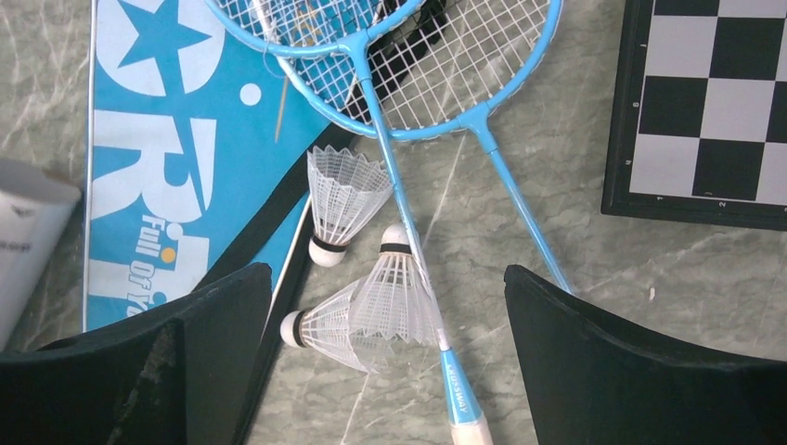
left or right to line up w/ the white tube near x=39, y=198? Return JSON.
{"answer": "left"}
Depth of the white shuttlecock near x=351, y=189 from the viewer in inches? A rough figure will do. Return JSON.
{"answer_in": 9}
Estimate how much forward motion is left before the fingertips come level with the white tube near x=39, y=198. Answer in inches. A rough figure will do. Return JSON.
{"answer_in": 5}
